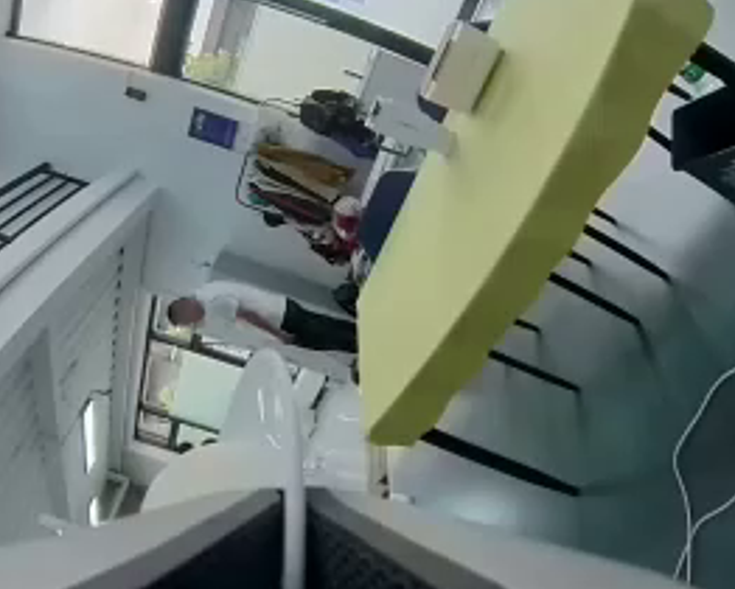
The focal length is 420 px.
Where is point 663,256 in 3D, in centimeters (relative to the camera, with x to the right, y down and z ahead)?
(91.9, -11.4, 121.2)

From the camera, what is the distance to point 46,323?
2375mm

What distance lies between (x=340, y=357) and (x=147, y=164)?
114.16 inches

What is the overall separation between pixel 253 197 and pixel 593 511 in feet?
11.48

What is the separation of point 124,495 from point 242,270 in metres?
4.49

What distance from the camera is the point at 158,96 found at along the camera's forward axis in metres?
3.46

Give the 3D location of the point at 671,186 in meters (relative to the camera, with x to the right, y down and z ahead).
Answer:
(1.005, -0.345, 1.256)

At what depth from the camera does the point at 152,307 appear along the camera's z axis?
498.3cm

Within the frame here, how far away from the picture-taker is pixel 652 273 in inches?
46.99

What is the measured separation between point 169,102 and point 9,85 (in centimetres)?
185.7

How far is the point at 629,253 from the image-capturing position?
1.17m

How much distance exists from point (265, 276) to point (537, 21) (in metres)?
3.83

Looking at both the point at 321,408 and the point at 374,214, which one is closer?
the point at 374,214

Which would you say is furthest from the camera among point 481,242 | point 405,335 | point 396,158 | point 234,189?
point 234,189

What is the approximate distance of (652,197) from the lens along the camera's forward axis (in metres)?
1.33

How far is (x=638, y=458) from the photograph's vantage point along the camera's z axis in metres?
1.07

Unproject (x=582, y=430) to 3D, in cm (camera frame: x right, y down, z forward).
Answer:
(70.2, 43.4, 130.2)

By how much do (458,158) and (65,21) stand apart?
4.55 metres

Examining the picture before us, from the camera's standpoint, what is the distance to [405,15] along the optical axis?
3.49 m

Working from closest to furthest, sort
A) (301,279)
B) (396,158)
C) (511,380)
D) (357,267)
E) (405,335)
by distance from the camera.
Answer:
(405,335) < (511,380) < (396,158) < (357,267) < (301,279)

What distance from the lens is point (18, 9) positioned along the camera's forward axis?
2.98 meters

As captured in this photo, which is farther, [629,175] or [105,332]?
[105,332]

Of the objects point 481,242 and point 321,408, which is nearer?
point 481,242
